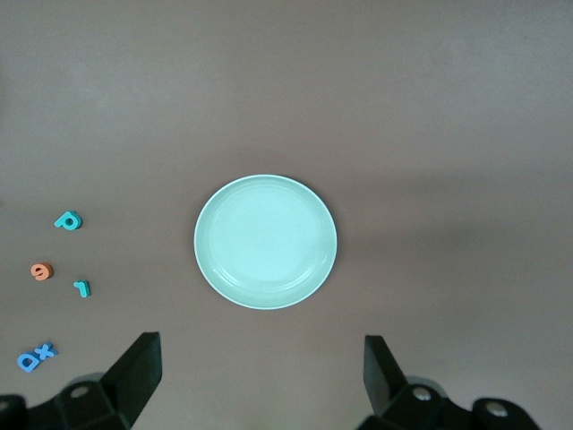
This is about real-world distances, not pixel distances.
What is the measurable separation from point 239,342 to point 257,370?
0.059 meters

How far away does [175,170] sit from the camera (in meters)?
0.478

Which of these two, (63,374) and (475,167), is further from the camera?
(63,374)

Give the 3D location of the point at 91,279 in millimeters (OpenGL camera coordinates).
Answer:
(-298, -95, -521)

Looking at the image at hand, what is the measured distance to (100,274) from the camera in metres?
0.519

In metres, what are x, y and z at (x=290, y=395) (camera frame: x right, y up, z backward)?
(0.003, -0.300, -0.577)

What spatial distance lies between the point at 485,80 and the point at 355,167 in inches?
7.94

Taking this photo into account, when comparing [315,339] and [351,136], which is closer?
[351,136]

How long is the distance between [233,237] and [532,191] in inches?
16.98

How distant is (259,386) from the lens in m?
0.572

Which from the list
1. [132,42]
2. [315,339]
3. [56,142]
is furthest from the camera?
[315,339]

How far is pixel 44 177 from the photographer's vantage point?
1.575ft

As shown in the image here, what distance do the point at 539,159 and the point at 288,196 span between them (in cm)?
35.2

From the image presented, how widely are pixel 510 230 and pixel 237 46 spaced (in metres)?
0.461

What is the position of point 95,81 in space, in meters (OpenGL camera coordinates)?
(-0.252, 0.176, -0.447)

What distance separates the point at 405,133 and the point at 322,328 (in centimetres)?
31.6

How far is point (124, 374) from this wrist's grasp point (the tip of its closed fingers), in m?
0.065

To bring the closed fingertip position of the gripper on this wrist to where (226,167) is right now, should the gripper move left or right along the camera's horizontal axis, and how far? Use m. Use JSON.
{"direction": "left", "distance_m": 0.074}

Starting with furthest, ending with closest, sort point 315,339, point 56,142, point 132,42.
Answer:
point 315,339 > point 56,142 > point 132,42

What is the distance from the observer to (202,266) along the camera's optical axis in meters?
0.491

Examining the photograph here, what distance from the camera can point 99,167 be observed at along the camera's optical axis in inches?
18.77

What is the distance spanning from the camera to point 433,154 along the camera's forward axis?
475mm

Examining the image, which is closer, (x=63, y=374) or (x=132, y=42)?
(x=132, y=42)

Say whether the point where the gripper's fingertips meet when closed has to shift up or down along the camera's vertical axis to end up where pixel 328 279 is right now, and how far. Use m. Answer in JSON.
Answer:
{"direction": "down", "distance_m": 0.034}

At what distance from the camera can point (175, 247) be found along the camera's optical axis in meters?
0.508

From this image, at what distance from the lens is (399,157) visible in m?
0.475

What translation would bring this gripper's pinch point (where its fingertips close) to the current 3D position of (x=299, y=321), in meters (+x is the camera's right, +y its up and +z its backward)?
(0.027, -0.104, -0.376)
